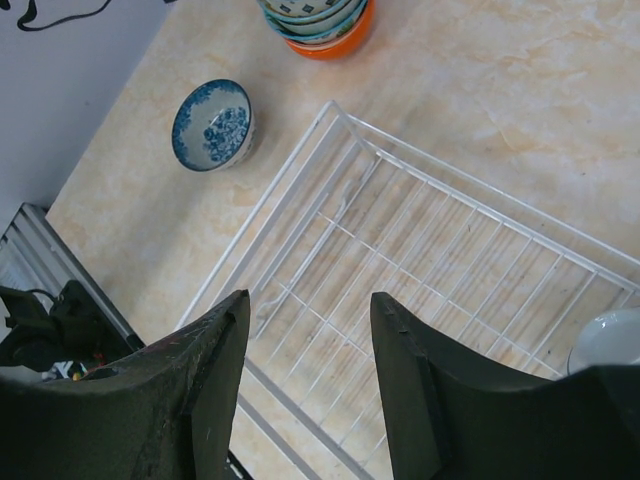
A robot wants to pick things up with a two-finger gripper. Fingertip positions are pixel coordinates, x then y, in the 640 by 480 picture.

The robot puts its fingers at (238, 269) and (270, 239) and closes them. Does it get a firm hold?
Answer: No

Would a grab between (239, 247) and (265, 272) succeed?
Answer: Yes

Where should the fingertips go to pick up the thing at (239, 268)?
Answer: [[248, 237], [271, 260]]

